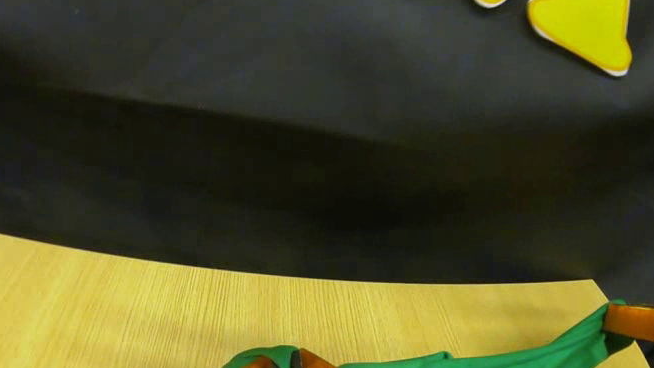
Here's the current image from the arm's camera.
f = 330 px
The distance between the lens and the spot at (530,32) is 12in.
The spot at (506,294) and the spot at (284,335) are 12in apart.
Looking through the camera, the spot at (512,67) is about 13in away.
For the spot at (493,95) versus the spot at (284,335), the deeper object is the spot at (493,95).
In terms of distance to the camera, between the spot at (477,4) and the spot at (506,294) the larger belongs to the spot at (506,294).
